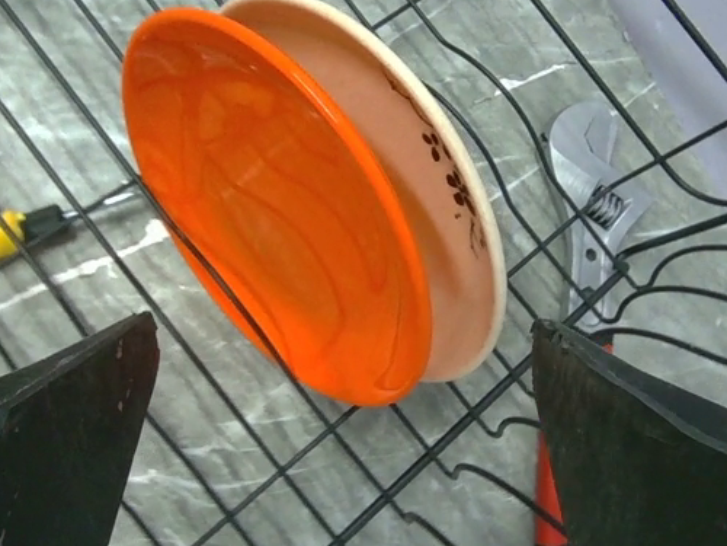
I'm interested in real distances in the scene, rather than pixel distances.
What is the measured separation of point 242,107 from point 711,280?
0.281 m

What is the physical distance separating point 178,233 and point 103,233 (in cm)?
3.6

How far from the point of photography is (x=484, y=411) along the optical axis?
1.002 ft

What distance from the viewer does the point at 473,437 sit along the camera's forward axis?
302 millimetres

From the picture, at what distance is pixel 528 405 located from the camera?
31.1 centimetres

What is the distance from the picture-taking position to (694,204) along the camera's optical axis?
353 millimetres

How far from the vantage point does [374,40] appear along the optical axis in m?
0.164

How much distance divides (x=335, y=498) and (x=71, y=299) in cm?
14.4

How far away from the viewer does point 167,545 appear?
26.4cm

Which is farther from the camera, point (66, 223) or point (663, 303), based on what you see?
point (663, 303)

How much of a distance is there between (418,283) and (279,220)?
8.4 cm

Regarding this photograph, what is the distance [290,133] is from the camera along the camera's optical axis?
0.617 feet

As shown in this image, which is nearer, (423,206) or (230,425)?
(423,206)

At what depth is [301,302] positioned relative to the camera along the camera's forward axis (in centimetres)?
25.4

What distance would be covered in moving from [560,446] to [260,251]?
0.157 meters

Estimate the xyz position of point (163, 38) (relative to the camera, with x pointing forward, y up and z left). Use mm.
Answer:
(193, 73, 62)

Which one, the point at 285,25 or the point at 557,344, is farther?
the point at 285,25

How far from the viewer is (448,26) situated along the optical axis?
336 mm

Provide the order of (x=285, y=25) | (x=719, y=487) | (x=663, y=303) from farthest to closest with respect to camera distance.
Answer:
1. (x=663, y=303)
2. (x=285, y=25)
3. (x=719, y=487)

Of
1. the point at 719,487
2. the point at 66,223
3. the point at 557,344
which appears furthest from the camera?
the point at 66,223

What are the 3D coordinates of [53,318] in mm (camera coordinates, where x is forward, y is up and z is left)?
(267, -19, 132)

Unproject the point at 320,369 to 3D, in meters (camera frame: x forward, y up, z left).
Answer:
(0.253, -0.038, 0.017)

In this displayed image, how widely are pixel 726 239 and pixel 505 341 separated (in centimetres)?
15.3
